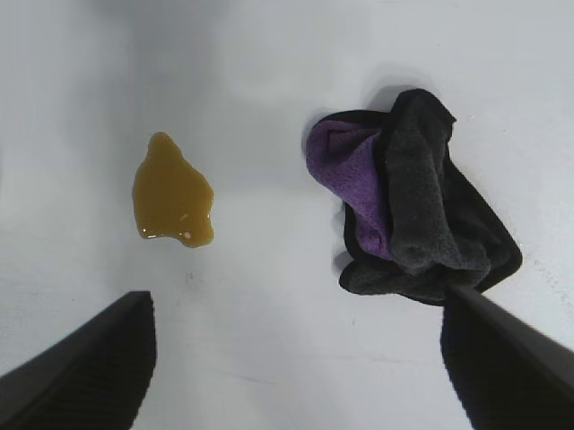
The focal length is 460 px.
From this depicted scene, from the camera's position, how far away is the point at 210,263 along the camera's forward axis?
0.312 metres

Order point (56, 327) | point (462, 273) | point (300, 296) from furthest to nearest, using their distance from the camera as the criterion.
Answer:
point (56, 327) > point (300, 296) > point (462, 273)

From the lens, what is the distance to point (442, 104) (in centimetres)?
25.3

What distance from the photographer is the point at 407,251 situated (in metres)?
0.221

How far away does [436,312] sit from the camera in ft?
0.920

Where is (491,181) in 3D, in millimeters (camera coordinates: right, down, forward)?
(115, -13, 263)

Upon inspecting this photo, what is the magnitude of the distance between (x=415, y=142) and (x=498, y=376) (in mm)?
164

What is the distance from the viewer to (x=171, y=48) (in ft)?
0.977

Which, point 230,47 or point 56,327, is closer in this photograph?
point 230,47

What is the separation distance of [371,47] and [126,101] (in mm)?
163

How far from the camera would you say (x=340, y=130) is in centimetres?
27.3

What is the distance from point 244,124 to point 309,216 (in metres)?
0.072

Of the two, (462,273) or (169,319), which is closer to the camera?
(462,273)

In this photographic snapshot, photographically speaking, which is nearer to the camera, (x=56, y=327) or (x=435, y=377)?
(x=435, y=377)

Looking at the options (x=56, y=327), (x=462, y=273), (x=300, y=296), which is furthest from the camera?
(x=56, y=327)

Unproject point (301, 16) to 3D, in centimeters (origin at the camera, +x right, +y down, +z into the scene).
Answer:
(0.7, -11.3, 27.7)

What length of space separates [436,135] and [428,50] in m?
0.055

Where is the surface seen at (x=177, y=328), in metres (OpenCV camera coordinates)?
(-0.079, 0.087, 0.325)

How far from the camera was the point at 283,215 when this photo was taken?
0.295 meters

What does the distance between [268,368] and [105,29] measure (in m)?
0.252

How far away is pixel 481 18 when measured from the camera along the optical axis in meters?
0.255

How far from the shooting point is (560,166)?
25.5 centimetres

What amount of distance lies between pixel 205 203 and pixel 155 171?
0.041 m
